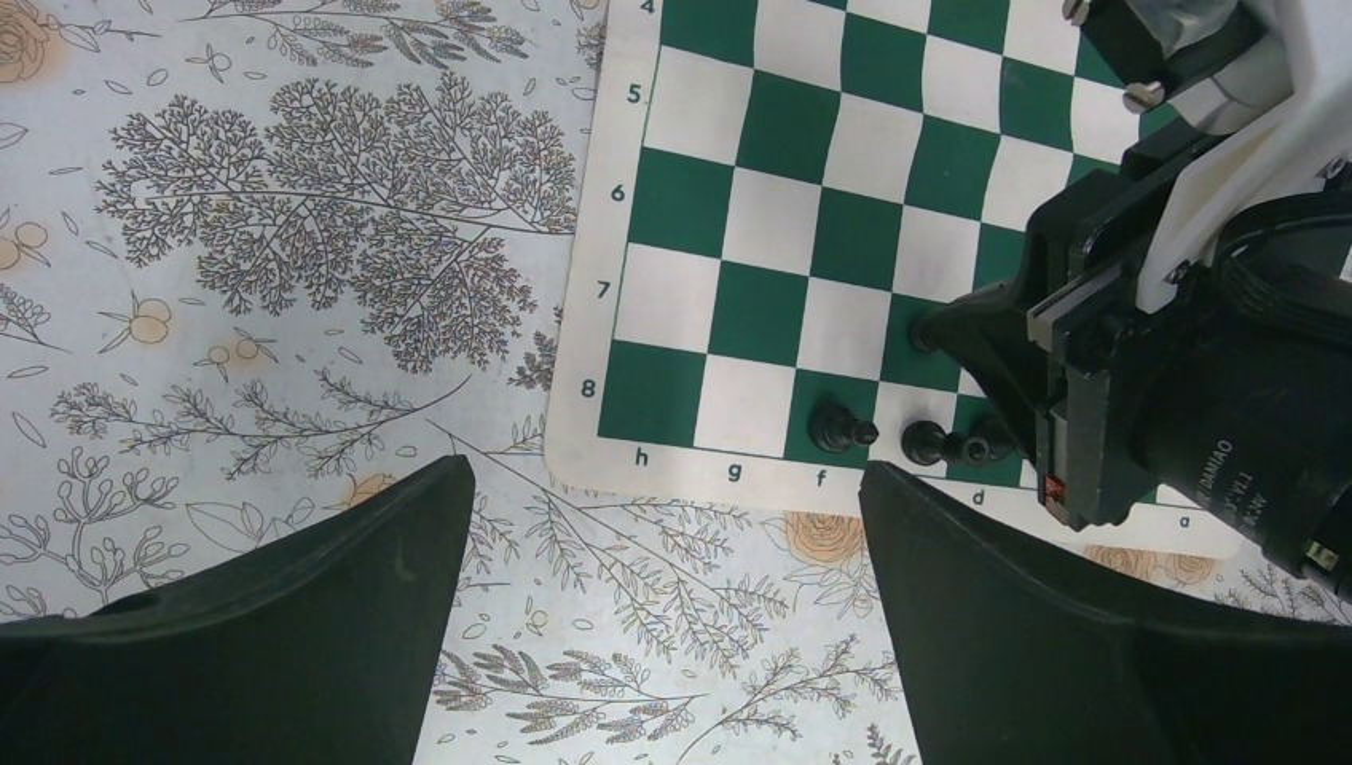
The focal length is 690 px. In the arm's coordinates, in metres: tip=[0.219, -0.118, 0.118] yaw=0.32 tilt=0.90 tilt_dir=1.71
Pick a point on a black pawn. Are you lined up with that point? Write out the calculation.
Black pawn: pixel (837, 431)
Spot straight below the gripper: (607, 440)
Offset right in the picture: about 0.089 m
Offset up in the picture: about 0.003 m
Picture right, in the arm's axes = (cos(yaw), sin(yaw)) = (cos(0.32), sin(0.32)) = (0.949, 0.315)
Picture up, in the arm's axes = (-sin(yaw), cos(yaw)) = (-0.315, 0.949)
Move = offset right * picture right + offset up * picture up = 0.089 * (0.949, 0.315) + 0.003 * (-0.315, 0.949) = (0.084, 0.031) m
New position = tip + move = (0.219, -0.118) + (0.084, 0.031) = (0.303, -0.087) m
Distance to move = sqrt(0.084^2 + 0.031^2) = 0.090 m
Lined up (within 0.02 m)? 0.090 >= 0.02, so no
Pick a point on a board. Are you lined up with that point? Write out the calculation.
Board: pixel (837, 139)
Spot straight below the gripper: (607, 440)
Offset right in the picture: about 0.091 m
Offset up in the picture: about 0.120 m
Picture right, in the arm's axes = (cos(yaw), sin(yaw)) = (cos(0.32), sin(0.32)) = (0.949, 0.315)
Picture up, in the arm's axes = (-sin(yaw), cos(yaw)) = (-0.315, 0.949)
Move = offset right * picture right + offset up * picture up = 0.091 * (0.949, 0.315) + 0.120 * (-0.315, 0.949) = (0.049, 0.143) m
New position = tip + move = (0.219, -0.118) + (0.049, 0.143) = (0.268, 0.025) m
Distance to move = sqrt(0.049^2 + 0.143^2) = 0.151 m
Lined up (within 0.02 m)? 0.151 >= 0.02, so no
